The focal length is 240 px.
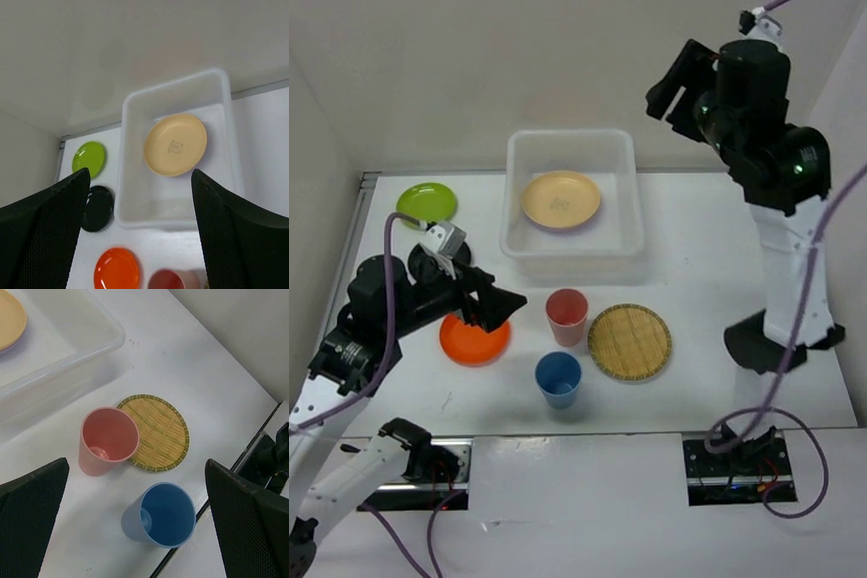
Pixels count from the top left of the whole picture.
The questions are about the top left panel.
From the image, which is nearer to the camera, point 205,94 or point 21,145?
point 205,94

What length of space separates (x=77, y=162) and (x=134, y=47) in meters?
0.504

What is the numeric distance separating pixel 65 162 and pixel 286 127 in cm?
76.3

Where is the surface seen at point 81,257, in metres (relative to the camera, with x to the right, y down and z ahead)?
(-0.197, 0.354, 0.743)

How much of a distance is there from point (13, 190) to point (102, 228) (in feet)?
1.163

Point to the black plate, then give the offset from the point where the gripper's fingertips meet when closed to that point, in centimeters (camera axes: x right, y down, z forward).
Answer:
(98, 208), offset (-14.4, 18.9, 61.6)

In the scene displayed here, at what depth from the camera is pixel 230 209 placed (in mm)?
81

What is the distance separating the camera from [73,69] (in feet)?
2.066

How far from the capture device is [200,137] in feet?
2.144

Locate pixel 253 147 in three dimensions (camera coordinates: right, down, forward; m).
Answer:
(0.279, 0.008, 0.598)

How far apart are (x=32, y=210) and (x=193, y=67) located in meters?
0.590

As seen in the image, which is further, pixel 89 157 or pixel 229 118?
pixel 89 157

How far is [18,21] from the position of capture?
1.631ft

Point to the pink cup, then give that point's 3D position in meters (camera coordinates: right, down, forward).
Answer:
(173, 281), at (0.062, 0.296, 0.510)

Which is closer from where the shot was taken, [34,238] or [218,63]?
[34,238]

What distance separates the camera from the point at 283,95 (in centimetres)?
60.4

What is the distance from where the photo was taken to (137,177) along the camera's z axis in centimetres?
67.1

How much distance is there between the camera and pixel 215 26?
490mm

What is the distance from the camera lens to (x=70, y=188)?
0.371 ft
